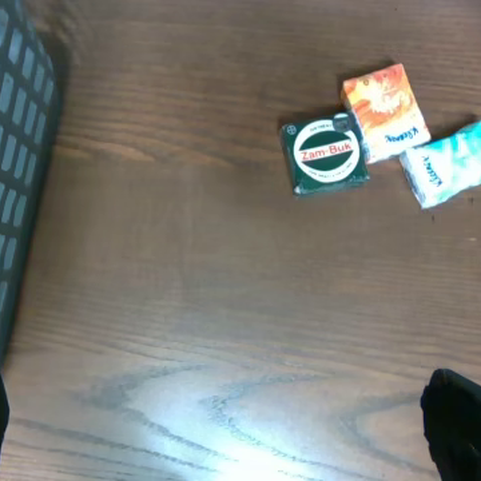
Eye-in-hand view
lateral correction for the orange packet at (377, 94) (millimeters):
right 143
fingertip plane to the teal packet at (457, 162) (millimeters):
277
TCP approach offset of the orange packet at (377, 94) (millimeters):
319
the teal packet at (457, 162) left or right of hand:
right
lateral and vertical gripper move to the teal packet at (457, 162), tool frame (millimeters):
right 203; down 25
